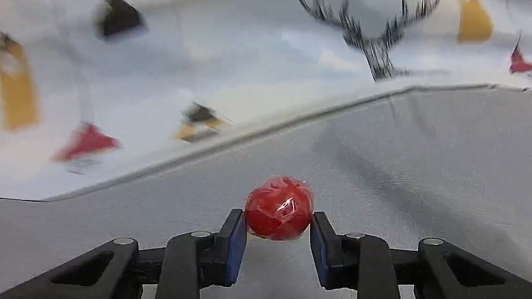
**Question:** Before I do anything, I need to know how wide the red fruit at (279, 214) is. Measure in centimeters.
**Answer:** approx. 3 cm

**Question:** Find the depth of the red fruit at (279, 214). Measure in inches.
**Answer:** approx. 5 in

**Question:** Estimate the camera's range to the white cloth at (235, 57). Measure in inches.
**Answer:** approx. 16 in

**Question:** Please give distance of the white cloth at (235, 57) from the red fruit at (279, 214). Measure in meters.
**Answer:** approx. 0.30 m

